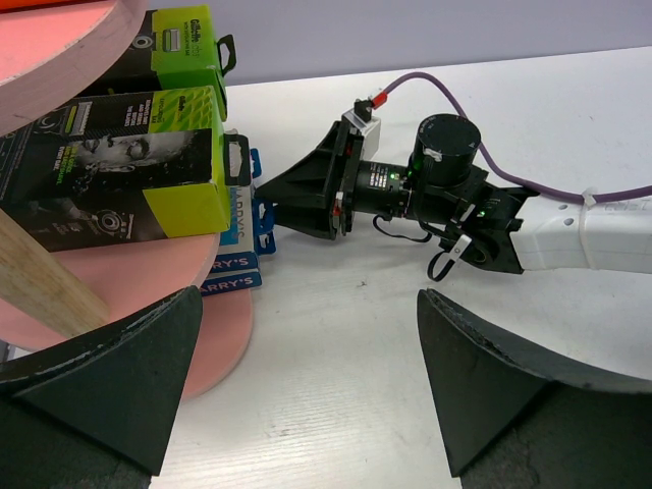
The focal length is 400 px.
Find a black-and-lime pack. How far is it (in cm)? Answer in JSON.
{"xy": [109, 168], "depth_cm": 25.1}
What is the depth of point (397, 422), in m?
0.406
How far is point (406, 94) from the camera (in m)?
0.681
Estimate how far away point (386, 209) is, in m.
0.425
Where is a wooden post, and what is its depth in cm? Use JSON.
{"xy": [37, 285], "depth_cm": 19.4}
